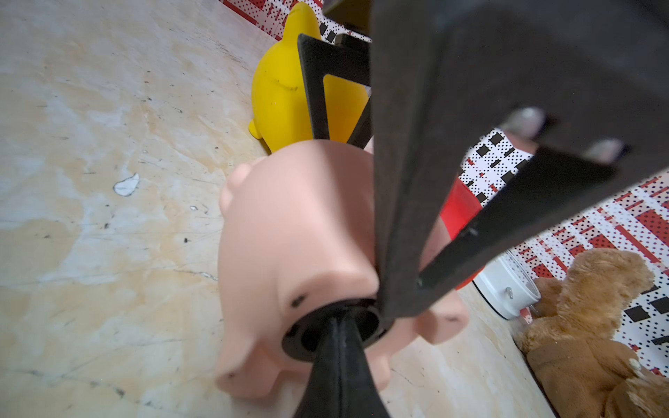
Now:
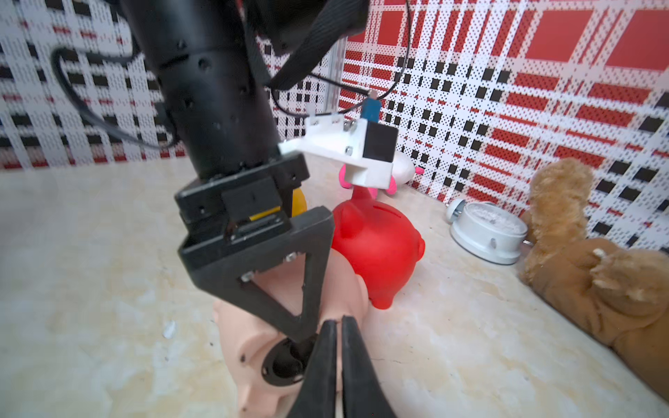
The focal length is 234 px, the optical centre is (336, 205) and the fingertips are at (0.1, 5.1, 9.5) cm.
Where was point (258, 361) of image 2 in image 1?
[303, 311]
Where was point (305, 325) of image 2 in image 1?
[418, 304]
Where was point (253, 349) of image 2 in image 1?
[326, 294]
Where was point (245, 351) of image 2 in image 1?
[311, 290]
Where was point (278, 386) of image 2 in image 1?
[290, 356]
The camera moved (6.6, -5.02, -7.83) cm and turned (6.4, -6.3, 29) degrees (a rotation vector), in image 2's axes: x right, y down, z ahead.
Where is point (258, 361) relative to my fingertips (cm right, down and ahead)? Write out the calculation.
Match in image 1: (303, 311)
Lens distortion: small
Without the rotation = (303, 311) rotated by (-6.4, 6.3, -29) degrees = (392, 340)
Disparity in x = 392 − 258 = 134 px
Pixels from centre = 392 − 336 = 56 px
Depth = (focal length × move right − pixels from centre × move ahead) / disparity = (234 × 6.6 − 56 × (-7.83)) / 134 = (1544.4 − (-438.48)) / 134 = 1982.88 / 134 = 14.8 cm
Right of the camera ≈ -5.0 cm
Down from the camera ≈ 9.2 cm
From the fingertips = (right, down, depth) − fingertips = (-5.0, 9.2, 14.8) − (0.1, 5.1, 9.5) = (-5.1, 4.1, 5.3) cm
Is that point where the fingertips would close? no
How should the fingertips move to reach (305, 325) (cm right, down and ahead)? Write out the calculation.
Match in image 1: (418, 304)
Lens distortion: small
Without the rotation = (418, 304) rotated by (-6.4, 6.3, -29) degrees = (501, 276)
Disparity in x = 501 − 305 = 196 px
Pixels from centre = 501 − 336 = 165 px
Depth = (focal length × move right − pixels from centre × move ahead) / disparity = (234 × 6.6 − 165 × (-7.83)) / 196 = (1544.4 − (-1291.95)) / 196 = 2836.35 / 196 = 14.5 cm
Right of the camera ≈ -1.9 cm
Down from the camera ≈ 6.9 cm
From the fingertips = (right, down, depth) − fingertips = (-1.9, 6.9, 14.5) − (0.1, 5.1, 9.5) = (-2.0, 1.8, 5.0) cm
Is that point where the fingertips would close? no
